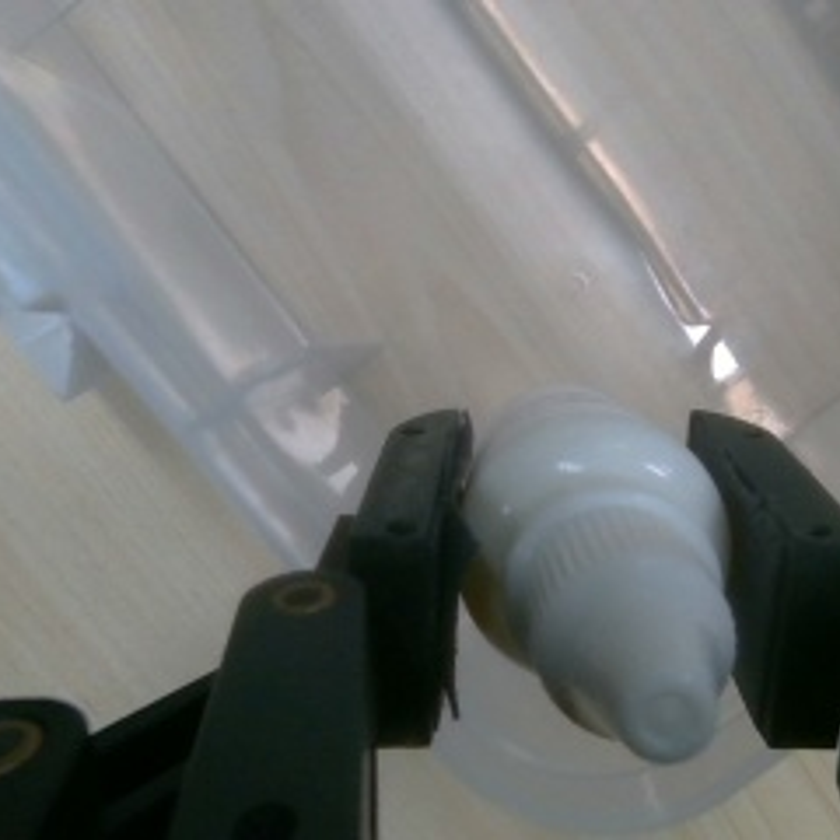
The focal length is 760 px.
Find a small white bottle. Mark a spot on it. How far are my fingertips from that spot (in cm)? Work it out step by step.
Where the fingertips would meet: pixel (562, 464), depth ≈ 11.2 cm
Small white bottle: pixel (593, 516), depth ≈ 7.7 cm
Ahead = object depth - fingertip depth = 7.7 - 11.2 = -3.5 cm
Right of the fingertips ≈ 0.0 cm
Down from the fingertips ≈ 0.3 cm
Total distance = sqrt(ahead^2 + right^2 + down^2) = sqrt((-3.5)^2 + 0.0^2 + 0.3^2) = 3.5 cm
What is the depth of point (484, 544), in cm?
8.5
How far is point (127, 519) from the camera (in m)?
0.22
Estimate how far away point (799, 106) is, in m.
0.21
